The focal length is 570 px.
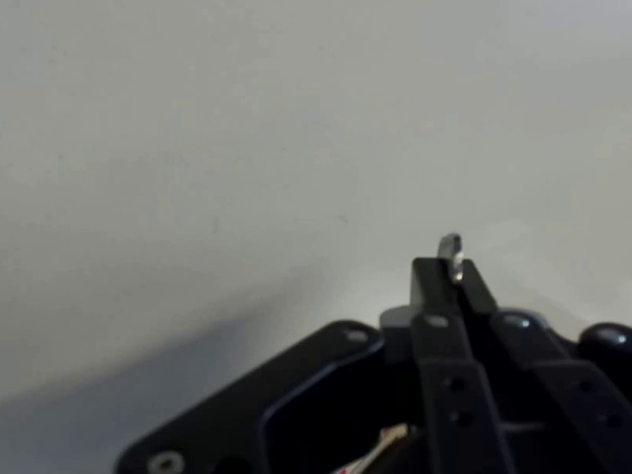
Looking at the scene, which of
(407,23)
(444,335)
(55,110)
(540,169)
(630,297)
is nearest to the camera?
(444,335)

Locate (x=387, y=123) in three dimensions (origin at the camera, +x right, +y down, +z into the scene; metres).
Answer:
(0.030, -0.047, 0.240)

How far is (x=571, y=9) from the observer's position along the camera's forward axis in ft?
0.90

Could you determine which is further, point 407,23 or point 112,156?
point 407,23

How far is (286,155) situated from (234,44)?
4.6 cm

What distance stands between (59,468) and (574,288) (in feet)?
1.09

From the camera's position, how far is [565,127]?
0.31 metres

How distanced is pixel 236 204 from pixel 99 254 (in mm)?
50

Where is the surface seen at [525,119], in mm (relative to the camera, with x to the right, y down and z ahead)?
(107, -60, 289)

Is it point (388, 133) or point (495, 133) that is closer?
point (388, 133)

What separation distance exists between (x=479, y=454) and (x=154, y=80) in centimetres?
14.8

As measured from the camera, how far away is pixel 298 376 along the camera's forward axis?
107 millimetres

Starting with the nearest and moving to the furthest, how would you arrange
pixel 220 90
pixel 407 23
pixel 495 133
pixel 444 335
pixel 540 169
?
pixel 444 335, pixel 220 90, pixel 407 23, pixel 495 133, pixel 540 169

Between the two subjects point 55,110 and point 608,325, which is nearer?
point 608,325

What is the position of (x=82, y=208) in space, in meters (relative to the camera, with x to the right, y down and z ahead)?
(-0.074, -0.009, 0.184)

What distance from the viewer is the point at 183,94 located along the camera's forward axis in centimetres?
18.7

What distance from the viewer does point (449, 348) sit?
0.384ft

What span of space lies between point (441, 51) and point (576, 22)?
91 mm

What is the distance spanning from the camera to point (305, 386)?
104mm

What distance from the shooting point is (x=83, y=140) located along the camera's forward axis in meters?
0.18

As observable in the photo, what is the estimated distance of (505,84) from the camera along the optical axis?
0.888ft

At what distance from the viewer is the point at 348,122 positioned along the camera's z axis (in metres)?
0.23

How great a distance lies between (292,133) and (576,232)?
0.763 feet
